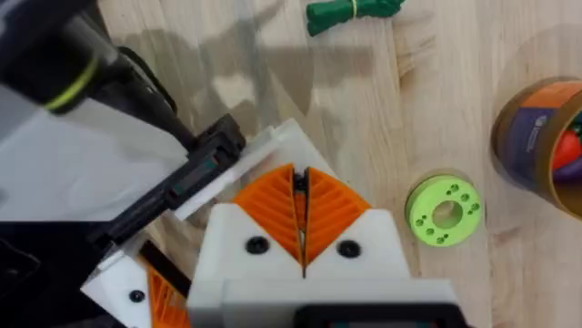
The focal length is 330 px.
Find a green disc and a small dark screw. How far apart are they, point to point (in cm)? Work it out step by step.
Green disc: pixel (443, 201), depth: about 40.8 cm
Small dark screw: pixel (257, 244), depth: about 14.1 cm
Difference in the image plane: about 19.8 cm
Depth difference = 40.8 - 14.1 = 26.7 cm
Straight-line distance = sqrt(difference in the image plane^2 + depth difference^2) = sqrt(19.8^2 + 26.7^2) = 33.2 cm
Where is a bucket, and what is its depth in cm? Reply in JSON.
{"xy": [538, 114], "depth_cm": 32.6}
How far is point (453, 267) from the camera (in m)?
0.440
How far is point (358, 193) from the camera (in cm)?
40.1
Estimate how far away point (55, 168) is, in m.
0.122
